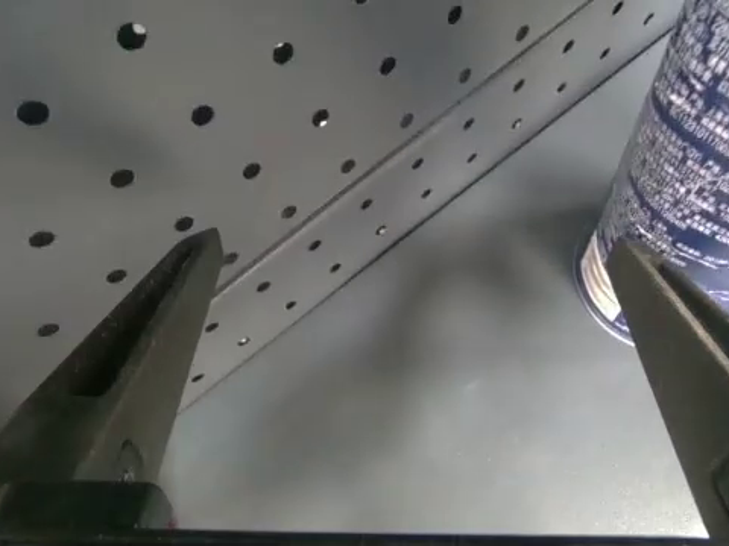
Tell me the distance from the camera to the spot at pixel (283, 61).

126 mm

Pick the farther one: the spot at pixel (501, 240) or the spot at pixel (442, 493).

The spot at pixel (501, 240)

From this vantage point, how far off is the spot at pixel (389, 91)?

153 mm

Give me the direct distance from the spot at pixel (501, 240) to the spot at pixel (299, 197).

91 mm

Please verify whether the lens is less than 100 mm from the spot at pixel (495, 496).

No

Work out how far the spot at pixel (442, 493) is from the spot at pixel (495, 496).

18 mm

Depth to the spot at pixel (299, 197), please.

165 mm

